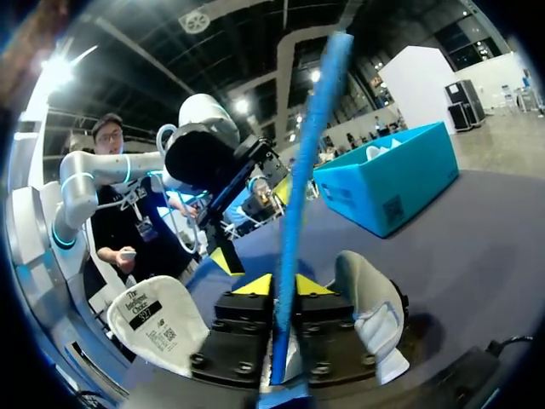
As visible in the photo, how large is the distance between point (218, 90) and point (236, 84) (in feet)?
2.112

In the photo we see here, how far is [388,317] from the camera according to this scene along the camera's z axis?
0.279ft

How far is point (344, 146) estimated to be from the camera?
6.461 metres

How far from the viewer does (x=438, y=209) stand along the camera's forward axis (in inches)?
9.96

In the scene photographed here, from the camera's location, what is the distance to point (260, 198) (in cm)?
309.0

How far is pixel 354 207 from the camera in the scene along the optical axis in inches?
14.58

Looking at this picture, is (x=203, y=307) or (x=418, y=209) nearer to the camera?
(x=418, y=209)

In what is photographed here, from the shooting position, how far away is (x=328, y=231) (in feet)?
1.481

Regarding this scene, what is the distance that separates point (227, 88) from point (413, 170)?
6.472 m

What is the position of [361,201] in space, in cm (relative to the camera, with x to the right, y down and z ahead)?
(14.5, -1.5, 31.8)

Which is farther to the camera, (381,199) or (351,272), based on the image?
(381,199)

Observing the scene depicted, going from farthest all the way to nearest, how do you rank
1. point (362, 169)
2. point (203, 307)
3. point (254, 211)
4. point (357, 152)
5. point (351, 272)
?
point (254, 211)
point (357, 152)
point (203, 307)
point (362, 169)
point (351, 272)

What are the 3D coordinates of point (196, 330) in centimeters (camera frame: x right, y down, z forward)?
(-7.6, 10.4, 11.5)

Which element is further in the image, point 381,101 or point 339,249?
point 381,101

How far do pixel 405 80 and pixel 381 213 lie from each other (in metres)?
5.936

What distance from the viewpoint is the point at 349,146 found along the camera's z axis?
20.944ft

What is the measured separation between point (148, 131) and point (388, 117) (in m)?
8.832

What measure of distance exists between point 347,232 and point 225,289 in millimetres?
341

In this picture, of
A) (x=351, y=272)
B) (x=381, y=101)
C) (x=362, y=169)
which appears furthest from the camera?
(x=381, y=101)

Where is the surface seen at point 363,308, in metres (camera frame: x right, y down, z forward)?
(0.047, 0.059, 0.089)

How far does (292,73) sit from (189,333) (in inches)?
284.78

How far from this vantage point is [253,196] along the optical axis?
2.934 meters

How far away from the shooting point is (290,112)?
6.713 m
